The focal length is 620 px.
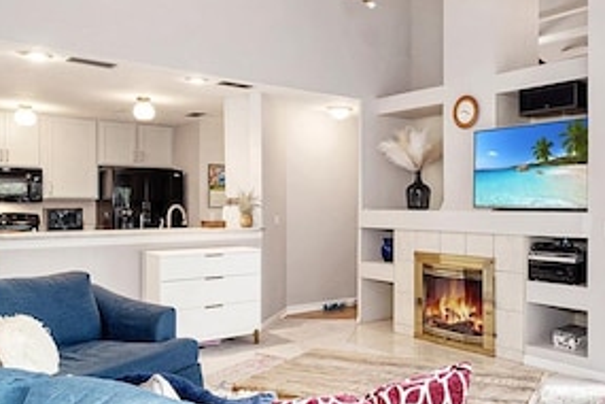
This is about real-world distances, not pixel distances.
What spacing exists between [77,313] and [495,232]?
300 cm

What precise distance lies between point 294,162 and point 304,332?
1875 millimetres

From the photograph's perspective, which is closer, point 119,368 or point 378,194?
point 119,368

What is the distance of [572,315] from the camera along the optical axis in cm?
479

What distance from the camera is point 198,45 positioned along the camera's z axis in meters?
5.07

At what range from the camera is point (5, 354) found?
2797 mm

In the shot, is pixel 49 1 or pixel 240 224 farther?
pixel 240 224

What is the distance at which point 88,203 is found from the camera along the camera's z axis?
792 cm

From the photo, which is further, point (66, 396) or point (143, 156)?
point (143, 156)

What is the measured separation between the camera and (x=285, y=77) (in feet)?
18.5

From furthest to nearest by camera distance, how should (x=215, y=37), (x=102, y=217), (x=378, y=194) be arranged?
(x=102, y=217)
(x=378, y=194)
(x=215, y=37)

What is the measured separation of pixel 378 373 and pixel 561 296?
207 cm

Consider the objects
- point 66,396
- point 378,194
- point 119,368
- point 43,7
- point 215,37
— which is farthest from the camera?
point 378,194

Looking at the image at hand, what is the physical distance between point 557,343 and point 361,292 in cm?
230

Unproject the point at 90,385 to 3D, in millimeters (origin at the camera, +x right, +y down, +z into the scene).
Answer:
(-404, 364, 1328)

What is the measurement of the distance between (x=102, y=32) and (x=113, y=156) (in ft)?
11.1

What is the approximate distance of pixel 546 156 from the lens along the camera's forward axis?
14.8ft

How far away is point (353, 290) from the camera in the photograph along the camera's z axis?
773cm

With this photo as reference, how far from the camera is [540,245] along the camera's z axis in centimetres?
464

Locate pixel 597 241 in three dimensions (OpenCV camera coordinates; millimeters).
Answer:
(2096, 280, 4092)

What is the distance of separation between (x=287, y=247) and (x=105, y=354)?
364 centimetres

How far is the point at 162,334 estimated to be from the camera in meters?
3.75

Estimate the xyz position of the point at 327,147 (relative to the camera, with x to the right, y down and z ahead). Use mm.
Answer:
(339, -629, 7283)
